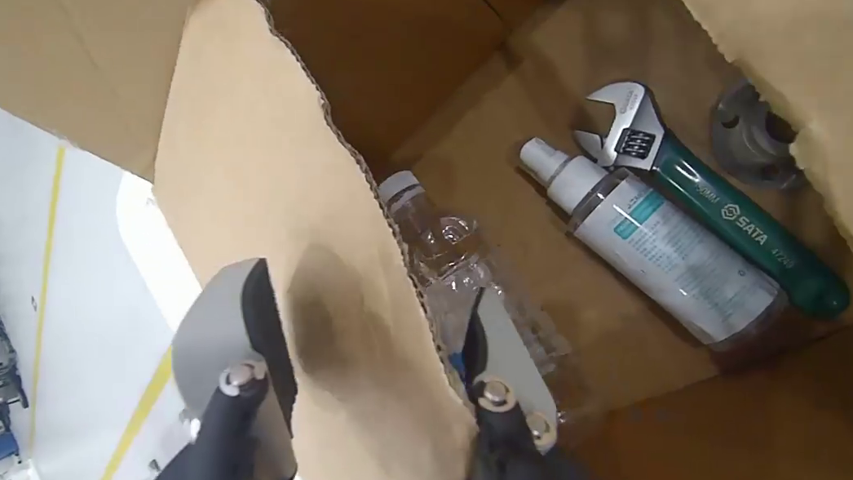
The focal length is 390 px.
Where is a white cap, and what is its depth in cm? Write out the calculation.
Pixel: (569, 177)
Edges: (529, 140), (588, 193)
Span in pixels = sqrt((588 - 529)^2 + (193 - 140)^2) = 79 px
Physical span ≈ 4.6 cm
Distance = focal length * physical span / span in pixels = 390 * 4.6 / 79 = 22.7 cm
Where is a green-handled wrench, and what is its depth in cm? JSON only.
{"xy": [638, 141], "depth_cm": 19.1}
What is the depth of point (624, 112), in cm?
19.4
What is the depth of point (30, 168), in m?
2.476
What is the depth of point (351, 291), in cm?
11.7
